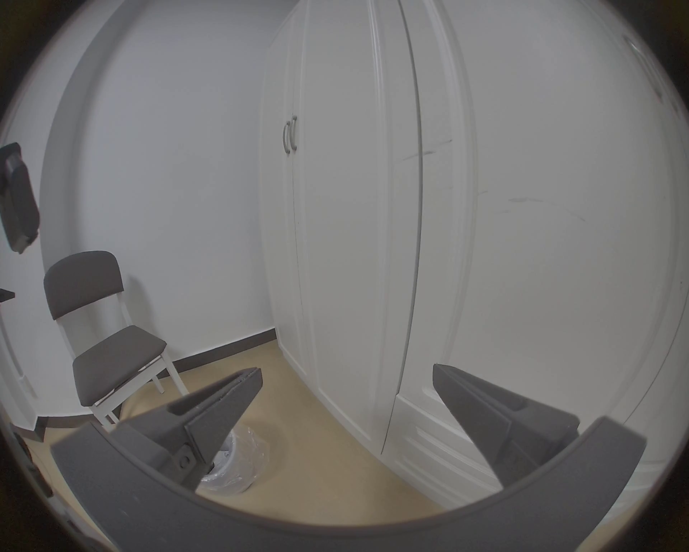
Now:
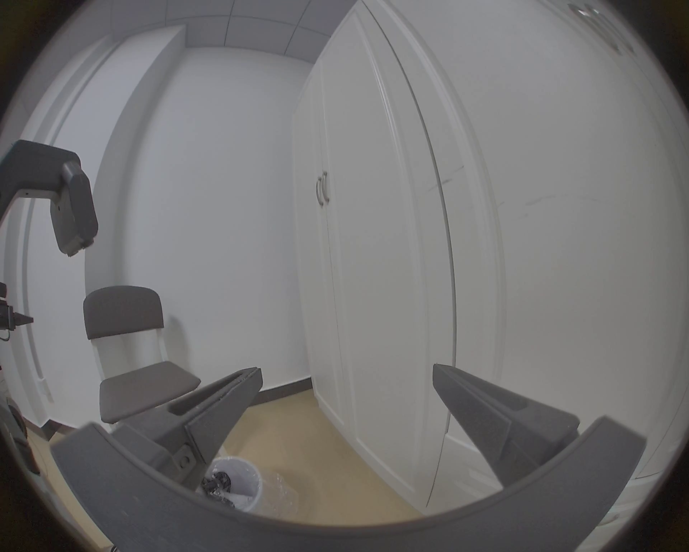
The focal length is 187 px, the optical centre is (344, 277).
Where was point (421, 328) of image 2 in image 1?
[381, 298]
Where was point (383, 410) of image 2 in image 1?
[342, 366]
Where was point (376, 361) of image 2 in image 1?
[336, 322]
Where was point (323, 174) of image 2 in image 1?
[292, 118]
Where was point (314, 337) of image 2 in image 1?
[276, 292]
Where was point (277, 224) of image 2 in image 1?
[240, 170]
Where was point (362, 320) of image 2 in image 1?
[324, 281]
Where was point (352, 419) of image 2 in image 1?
[314, 371]
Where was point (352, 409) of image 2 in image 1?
[314, 362]
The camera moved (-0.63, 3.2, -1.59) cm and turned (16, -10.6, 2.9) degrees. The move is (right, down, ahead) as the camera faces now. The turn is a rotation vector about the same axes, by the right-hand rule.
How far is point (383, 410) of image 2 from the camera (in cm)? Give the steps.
Match in image 1: (342, 366)
Lens distortion: too large to triangulate
Estimated depth ≈ 43.0 cm
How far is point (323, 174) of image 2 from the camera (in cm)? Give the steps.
Match in image 1: (292, 118)
Lens distortion: too large to triangulate
Estimated depth ≈ 58.5 cm
